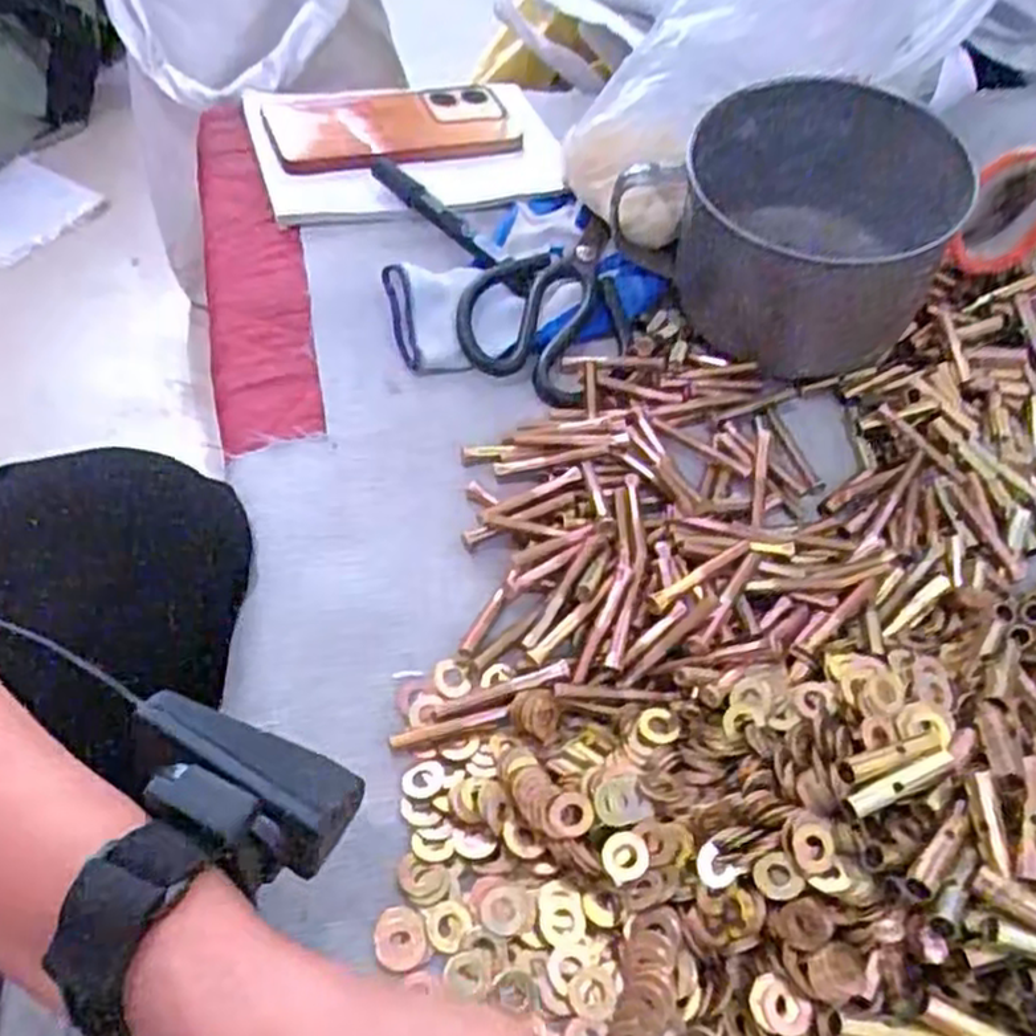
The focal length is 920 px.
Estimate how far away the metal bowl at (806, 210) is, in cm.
49.9
